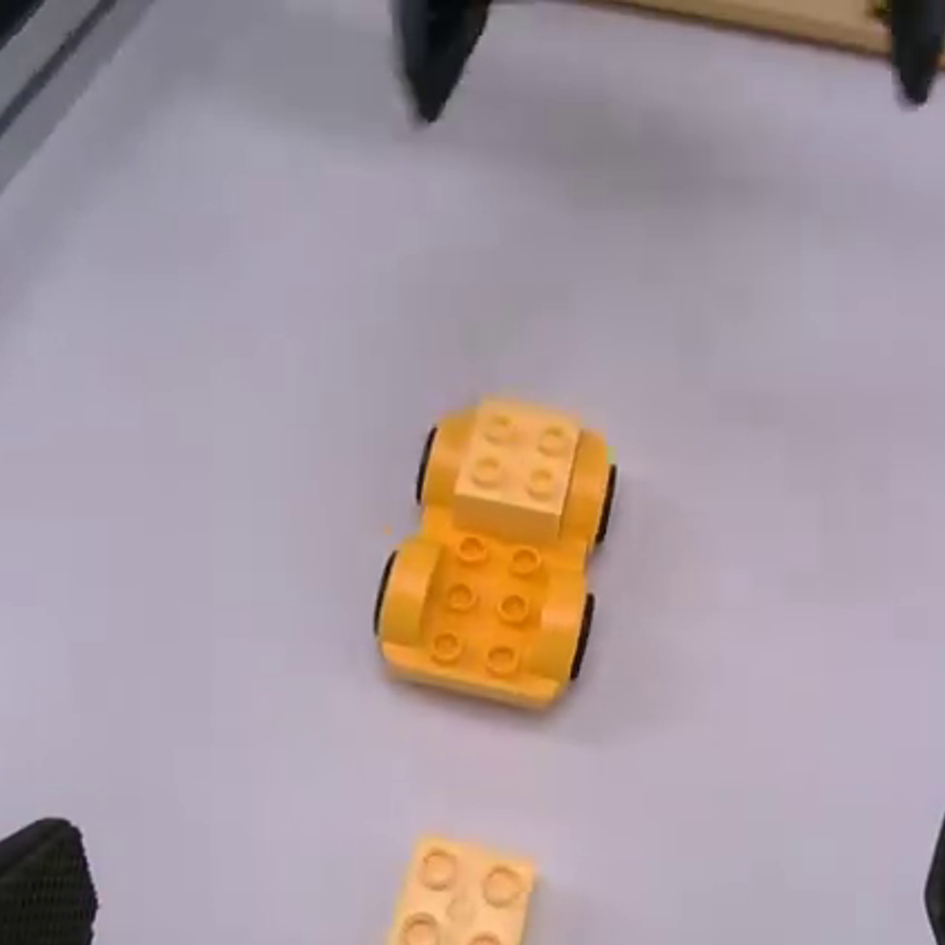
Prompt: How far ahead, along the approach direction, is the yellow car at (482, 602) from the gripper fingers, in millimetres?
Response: Approx. 151 millimetres.

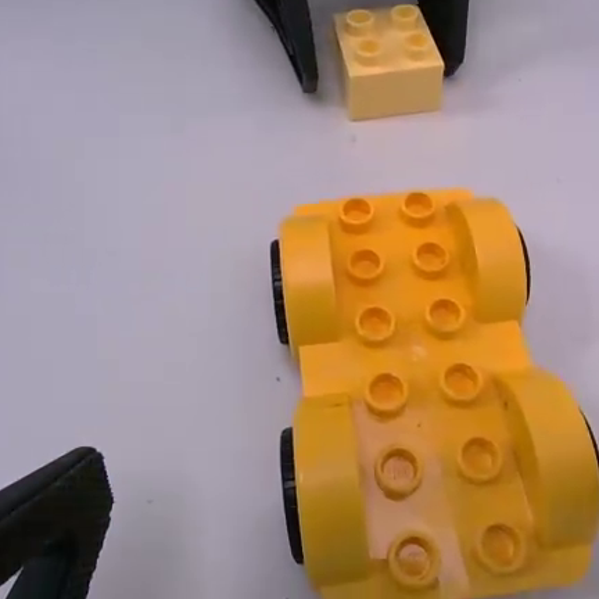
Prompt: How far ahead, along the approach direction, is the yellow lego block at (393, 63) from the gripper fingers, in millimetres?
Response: Approx. 121 millimetres.

